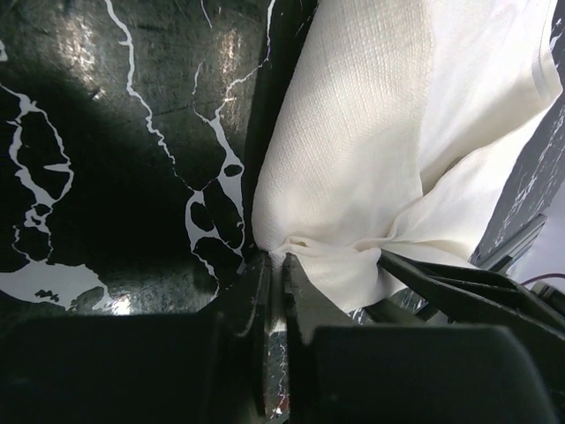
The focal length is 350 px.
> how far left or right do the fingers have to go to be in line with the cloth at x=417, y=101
Probably 2.2 inches right.
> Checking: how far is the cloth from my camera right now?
The camera is 5.5 inches from the cloth.
